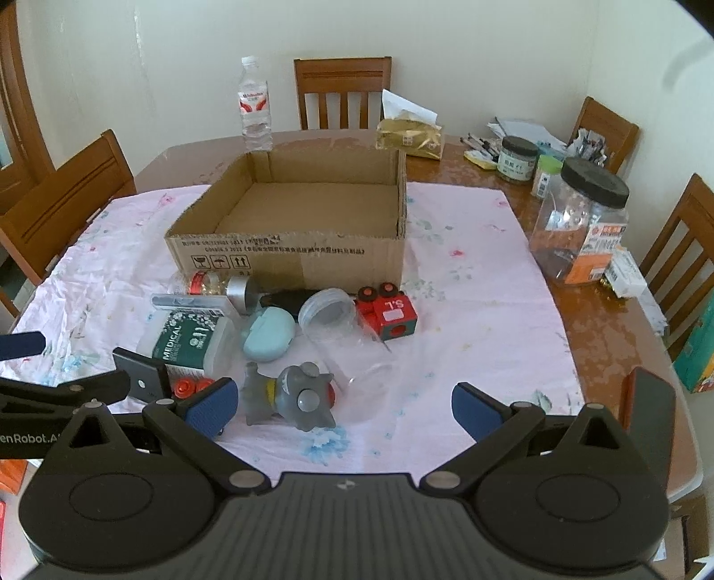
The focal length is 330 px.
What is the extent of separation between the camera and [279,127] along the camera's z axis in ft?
4.249

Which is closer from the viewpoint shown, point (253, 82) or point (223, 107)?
point (253, 82)

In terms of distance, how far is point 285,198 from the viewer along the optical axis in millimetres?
473

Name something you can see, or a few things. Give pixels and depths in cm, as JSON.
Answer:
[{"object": "pink cloth", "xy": [473, 302], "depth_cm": 33.9}, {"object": "table", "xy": [597, 331], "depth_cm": 30.4}]

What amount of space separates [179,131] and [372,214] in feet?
4.556

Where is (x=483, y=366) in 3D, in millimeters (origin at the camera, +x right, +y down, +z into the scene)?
(128, 55, 286)

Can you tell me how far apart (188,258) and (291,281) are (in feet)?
0.388

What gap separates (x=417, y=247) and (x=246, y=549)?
39.5cm

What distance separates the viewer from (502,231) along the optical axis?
16.82 inches

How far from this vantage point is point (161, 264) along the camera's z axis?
1.307ft

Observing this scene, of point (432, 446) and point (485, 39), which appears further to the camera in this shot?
point (485, 39)

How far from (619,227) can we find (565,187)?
0.276 feet

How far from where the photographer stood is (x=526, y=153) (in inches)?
19.05

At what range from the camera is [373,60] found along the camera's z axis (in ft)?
3.388

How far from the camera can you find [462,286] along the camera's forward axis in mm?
356

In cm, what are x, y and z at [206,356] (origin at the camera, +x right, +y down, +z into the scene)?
(-11.6, 4.2, 25.8)

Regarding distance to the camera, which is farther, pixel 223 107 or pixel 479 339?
pixel 223 107

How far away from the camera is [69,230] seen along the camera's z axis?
20.54 inches
